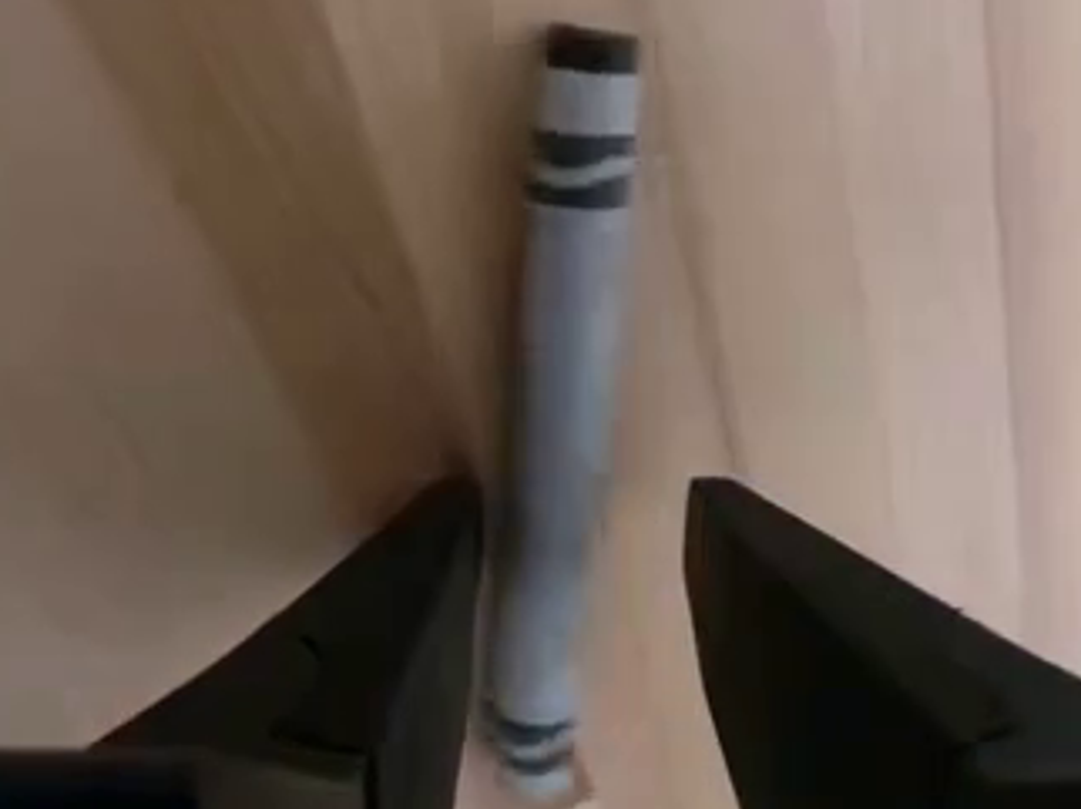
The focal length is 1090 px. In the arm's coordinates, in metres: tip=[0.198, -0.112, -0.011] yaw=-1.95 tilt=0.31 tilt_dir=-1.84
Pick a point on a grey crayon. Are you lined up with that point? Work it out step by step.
Grey crayon: pixel (562, 360)
Going straight down, the gripper lands at: (594, 517)
Gap right in the image: about -0.005 m
Gap up in the image: about 0.018 m
Image right, in the arm's axes = (cos(yaw), sin(yaw)) = (cos(-1.95), sin(-1.95)) = (-0.370, -0.929)
Image up, in the arm's axes = (-sin(yaw), cos(yaw)) = (0.929, -0.370)
Move = gap right * image right + gap up * image up = -0.005 * (-0.370, -0.929) + 0.018 * (0.929, -0.370) = (0.019, -0.002) m
Target = tip + move = (0.198, -0.112) + (0.019, -0.002) = (0.217, -0.114) m
Length of the move = sqrt(0.019^2 + (-0.002)^2) = 0.019 m
Lined up (within 0.02 m)? 0.019 < 0.02, so yes
